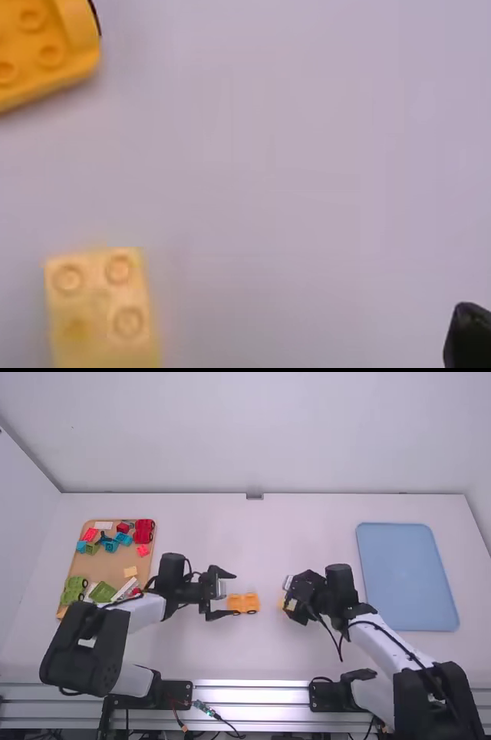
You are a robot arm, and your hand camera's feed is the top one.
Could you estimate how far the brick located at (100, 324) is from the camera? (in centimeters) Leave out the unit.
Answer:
15.5
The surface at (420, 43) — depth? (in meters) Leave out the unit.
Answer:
0.256
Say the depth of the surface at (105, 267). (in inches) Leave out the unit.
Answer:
6.3
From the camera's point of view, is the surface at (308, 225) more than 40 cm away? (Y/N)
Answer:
N.
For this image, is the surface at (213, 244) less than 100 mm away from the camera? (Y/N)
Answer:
N.
